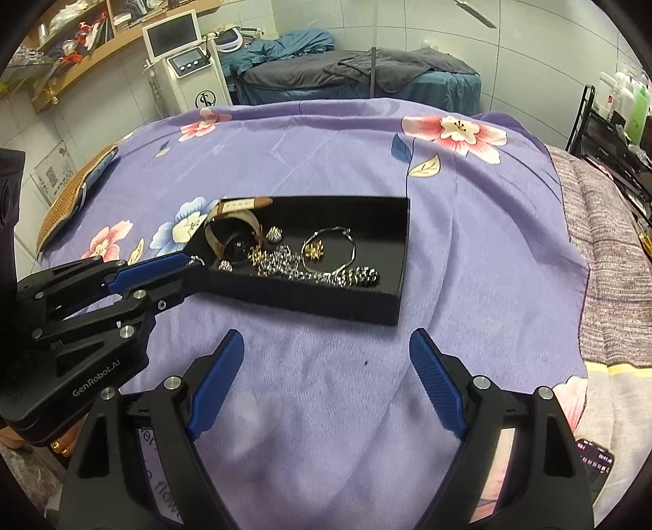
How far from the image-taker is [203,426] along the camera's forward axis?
0.062 metres

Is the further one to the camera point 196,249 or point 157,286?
point 196,249

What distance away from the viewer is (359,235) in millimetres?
227

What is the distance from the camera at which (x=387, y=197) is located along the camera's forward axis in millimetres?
193

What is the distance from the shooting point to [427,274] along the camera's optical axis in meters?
0.184

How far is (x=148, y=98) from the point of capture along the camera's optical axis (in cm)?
116.7

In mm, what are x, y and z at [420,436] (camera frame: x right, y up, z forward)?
(56, -101, 114)

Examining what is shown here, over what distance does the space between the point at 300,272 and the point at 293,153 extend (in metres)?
0.232

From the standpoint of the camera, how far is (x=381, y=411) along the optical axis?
5.19 inches

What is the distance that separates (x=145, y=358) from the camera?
0.077 m

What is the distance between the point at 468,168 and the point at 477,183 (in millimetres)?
21

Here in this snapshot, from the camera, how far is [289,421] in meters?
0.138

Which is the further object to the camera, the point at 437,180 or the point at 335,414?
the point at 437,180

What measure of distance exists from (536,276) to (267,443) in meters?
0.261

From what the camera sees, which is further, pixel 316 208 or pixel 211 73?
pixel 211 73

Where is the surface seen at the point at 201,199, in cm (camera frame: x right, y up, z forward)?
(-18.5, 9.6, 33.4)

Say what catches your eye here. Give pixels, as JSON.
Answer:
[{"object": "grey knit cloth", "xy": [603, 245]}, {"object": "phone", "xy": [595, 461]}]

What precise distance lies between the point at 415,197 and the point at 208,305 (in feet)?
0.750
